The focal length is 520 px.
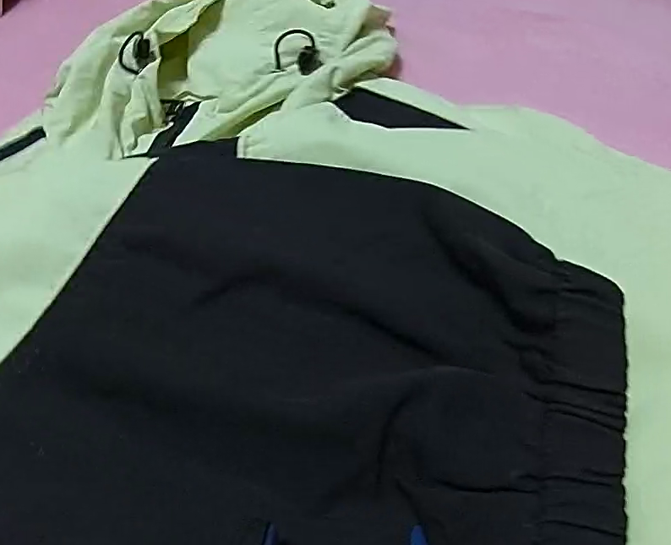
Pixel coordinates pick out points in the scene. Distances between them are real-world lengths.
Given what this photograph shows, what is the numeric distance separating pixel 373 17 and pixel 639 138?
0.650ft

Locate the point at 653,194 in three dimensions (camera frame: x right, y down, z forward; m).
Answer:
(0.148, -0.045, 0.211)

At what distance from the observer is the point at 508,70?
1.128 feet

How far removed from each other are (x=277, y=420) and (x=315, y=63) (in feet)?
0.767

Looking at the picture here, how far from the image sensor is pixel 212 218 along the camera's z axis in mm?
191

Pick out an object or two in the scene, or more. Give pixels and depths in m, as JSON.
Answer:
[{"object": "hood", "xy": [241, 39], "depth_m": 0.348}, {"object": "black sleeve", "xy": [300, 368], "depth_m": 0.143}]

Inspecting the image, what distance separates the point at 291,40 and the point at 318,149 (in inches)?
5.07

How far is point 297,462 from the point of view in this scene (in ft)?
0.403

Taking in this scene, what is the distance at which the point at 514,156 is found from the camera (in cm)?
22.6

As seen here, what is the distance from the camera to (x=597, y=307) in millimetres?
150

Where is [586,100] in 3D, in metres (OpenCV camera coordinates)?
(0.167, -0.128, 0.314)

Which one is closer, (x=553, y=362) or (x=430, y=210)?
(x=553, y=362)

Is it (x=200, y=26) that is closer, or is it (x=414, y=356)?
(x=414, y=356)

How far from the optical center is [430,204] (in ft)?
0.611

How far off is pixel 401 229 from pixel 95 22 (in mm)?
616

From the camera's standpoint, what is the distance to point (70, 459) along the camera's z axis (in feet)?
0.409

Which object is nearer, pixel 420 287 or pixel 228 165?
pixel 420 287

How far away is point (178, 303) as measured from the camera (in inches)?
6.42
